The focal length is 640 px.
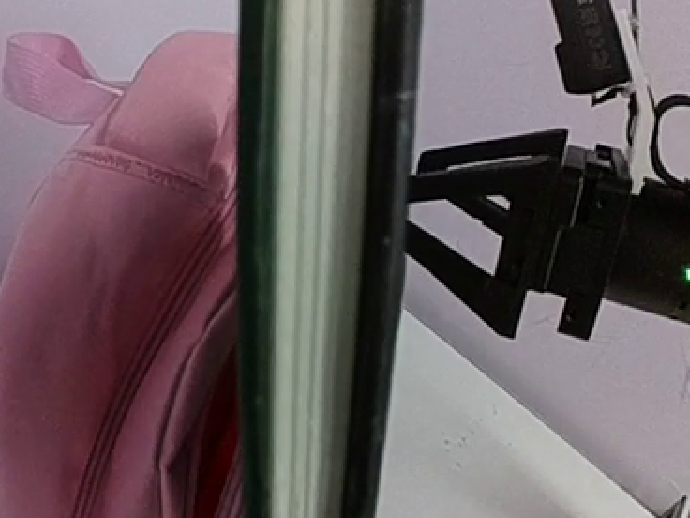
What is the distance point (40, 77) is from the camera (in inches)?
9.54

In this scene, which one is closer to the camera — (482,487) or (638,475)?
(482,487)

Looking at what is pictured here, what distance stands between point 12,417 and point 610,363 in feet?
2.456

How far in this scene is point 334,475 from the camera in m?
0.057

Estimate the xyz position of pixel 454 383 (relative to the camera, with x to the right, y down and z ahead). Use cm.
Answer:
(14.4, 16.2, 81.7)

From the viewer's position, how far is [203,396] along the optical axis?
20.2 centimetres

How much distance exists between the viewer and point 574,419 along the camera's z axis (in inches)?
31.94

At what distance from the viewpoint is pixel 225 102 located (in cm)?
22.8

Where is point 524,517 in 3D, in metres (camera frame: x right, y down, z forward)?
(0.206, 0.289, 0.665)

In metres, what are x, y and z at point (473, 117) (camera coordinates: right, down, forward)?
(0.170, -0.187, 0.818)

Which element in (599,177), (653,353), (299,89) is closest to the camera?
(299,89)

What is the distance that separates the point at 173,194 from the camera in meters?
0.204

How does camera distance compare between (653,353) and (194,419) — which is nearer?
(194,419)

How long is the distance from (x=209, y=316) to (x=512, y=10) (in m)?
0.689

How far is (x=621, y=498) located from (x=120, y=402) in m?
0.746

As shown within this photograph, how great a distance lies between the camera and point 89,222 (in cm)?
19.0

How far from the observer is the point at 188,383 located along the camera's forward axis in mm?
196

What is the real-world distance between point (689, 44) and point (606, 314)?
34.5 centimetres

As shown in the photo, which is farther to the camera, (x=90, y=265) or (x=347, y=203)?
(x=90, y=265)

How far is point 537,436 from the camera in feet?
2.575

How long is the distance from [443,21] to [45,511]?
2.543 feet

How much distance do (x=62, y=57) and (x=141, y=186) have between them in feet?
0.330

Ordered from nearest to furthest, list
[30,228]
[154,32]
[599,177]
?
[30,228], [599,177], [154,32]
